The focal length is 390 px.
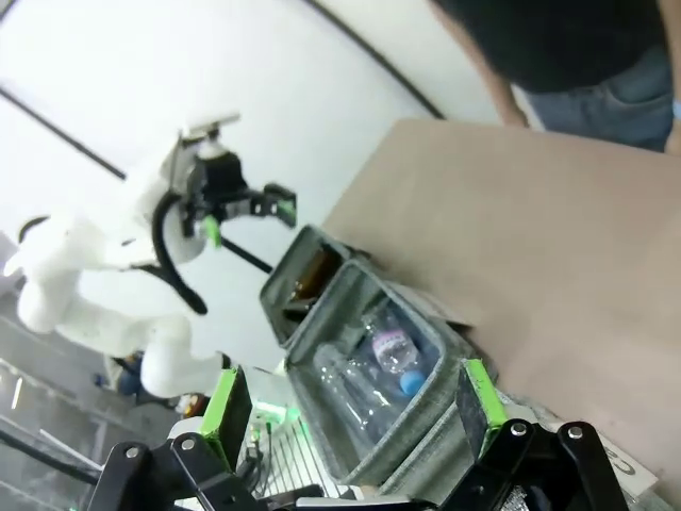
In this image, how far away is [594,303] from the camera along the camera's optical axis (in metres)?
0.361

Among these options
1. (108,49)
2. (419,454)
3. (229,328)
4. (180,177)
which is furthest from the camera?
(229,328)

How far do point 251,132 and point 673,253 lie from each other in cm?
127.3

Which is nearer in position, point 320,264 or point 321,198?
point 320,264

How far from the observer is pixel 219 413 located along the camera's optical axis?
0.113 m

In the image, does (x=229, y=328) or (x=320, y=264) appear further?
(x=229, y=328)

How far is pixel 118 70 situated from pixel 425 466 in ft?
4.560

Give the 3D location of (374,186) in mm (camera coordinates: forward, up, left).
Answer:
(936, 188, -81)

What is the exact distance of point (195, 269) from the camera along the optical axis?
4.595 feet

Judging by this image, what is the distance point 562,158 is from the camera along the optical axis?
19.47 inches

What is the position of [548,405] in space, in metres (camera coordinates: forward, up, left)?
(0.348, -0.150, -0.219)

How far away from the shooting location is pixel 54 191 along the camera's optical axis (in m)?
1.172

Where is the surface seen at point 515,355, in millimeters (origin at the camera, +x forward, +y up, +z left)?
(415, -108, -206)

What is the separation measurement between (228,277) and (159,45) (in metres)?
0.900

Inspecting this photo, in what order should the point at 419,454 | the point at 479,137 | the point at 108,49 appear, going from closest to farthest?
the point at 419,454, the point at 479,137, the point at 108,49

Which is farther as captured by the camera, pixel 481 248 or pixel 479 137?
pixel 479 137

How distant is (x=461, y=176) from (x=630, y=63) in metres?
0.372

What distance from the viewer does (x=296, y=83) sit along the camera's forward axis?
1278 mm

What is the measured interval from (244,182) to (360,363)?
31.7 cm

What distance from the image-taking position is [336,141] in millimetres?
1403

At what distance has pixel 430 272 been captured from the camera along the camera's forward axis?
61.5 cm

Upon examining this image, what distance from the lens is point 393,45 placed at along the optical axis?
1296 millimetres

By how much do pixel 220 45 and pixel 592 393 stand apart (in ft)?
4.541
